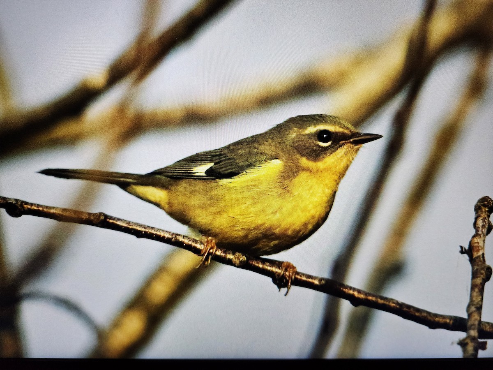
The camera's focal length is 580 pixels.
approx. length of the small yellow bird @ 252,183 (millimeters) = 123
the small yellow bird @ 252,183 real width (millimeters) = 42
